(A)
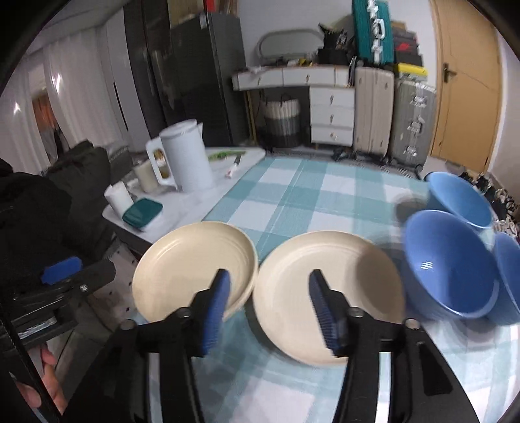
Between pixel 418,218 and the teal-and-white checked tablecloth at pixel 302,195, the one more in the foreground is pixel 418,218.
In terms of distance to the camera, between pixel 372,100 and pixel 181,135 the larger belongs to pixel 372,100.
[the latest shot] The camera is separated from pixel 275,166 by 20.3 inches.
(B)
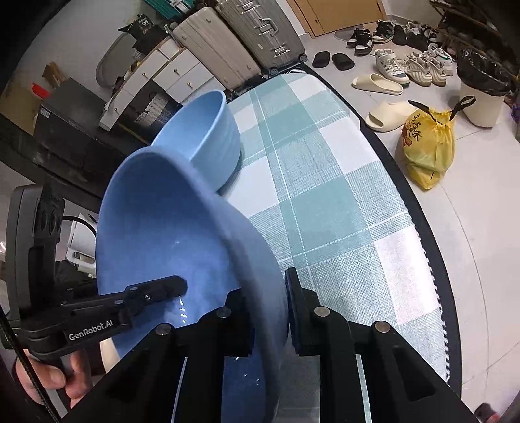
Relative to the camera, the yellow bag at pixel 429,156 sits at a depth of 16.9 inches.
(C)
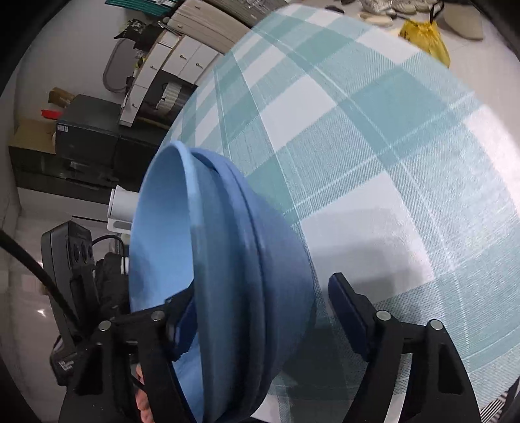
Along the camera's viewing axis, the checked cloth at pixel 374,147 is 4.8 inches out.
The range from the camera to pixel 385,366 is 1.7 inches.
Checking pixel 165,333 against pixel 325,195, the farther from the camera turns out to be pixel 325,195.
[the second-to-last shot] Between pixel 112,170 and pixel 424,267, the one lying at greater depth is pixel 112,170.
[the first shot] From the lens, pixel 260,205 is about 15.7 inches away.
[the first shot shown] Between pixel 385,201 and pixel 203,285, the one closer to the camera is pixel 203,285.
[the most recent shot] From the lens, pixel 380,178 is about 4.7 inches away.
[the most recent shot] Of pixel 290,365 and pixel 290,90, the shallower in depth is pixel 290,365.
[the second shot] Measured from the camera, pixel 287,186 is 8.4 inches away.
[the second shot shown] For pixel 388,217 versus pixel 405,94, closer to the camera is pixel 388,217.
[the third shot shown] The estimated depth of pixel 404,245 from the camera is 4.0 inches.
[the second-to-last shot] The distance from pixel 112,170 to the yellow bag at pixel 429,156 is 95.5 inches.
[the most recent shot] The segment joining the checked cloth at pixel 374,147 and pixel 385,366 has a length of 5.3 inches.
